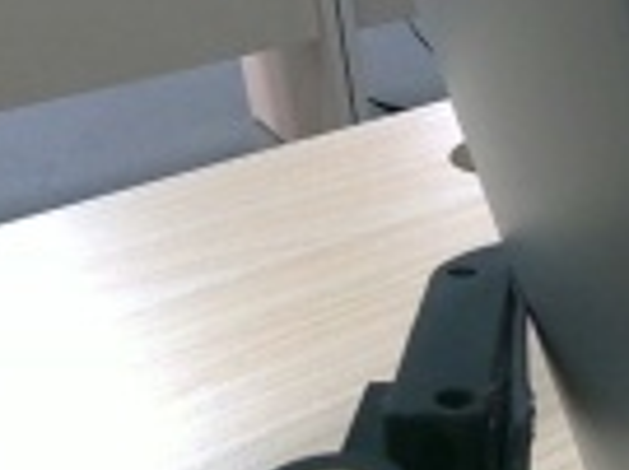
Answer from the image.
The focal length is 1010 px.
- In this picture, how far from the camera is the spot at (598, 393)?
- ~8.5 cm
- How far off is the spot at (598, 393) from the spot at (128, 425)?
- ~29.8 cm
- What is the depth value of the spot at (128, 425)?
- ~36.7 cm
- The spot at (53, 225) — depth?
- ~51.7 cm
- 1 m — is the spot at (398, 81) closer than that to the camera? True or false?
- False
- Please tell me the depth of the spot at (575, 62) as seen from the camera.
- ~6.1 cm
